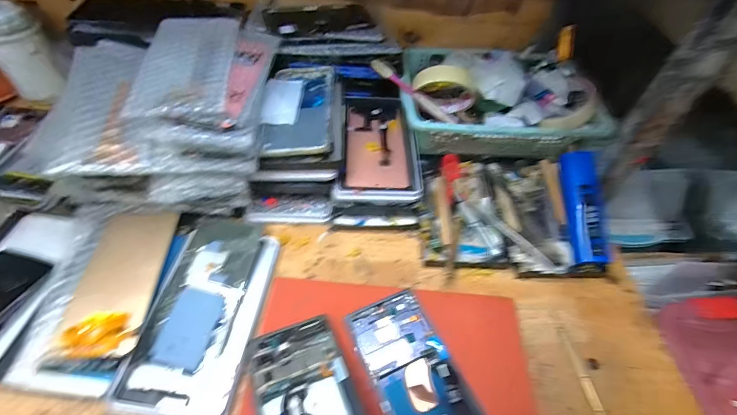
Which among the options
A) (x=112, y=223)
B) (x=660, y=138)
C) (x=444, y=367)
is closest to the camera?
(x=444, y=367)

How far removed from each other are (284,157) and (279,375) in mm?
205

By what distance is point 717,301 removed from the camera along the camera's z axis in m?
0.447

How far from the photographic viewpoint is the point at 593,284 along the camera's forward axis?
40.4 cm

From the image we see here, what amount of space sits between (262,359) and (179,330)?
9.5cm

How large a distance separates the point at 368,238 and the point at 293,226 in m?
0.091

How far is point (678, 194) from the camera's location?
0.585 m

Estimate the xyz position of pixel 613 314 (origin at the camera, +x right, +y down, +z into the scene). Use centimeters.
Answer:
(25.5, 11.2, 38.2)

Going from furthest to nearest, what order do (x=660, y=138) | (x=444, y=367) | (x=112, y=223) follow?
(x=112, y=223) → (x=660, y=138) → (x=444, y=367)

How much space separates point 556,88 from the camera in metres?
0.517

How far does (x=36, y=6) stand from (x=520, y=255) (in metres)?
0.701

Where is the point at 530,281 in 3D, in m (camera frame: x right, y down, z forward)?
(0.179, 0.082, 0.404)

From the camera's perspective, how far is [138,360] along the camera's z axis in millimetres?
333

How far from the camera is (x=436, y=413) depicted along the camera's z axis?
0.312 m

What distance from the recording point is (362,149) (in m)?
0.460

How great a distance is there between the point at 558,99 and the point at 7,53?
0.751m

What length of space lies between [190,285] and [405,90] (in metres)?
0.349

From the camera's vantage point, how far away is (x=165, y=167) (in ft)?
1.156

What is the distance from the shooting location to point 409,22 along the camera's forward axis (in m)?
0.527

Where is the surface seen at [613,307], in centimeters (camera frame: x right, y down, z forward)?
(25.9, 10.5, 38.8)

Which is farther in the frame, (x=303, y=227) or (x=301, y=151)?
(x=303, y=227)

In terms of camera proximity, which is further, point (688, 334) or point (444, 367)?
point (688, 334)
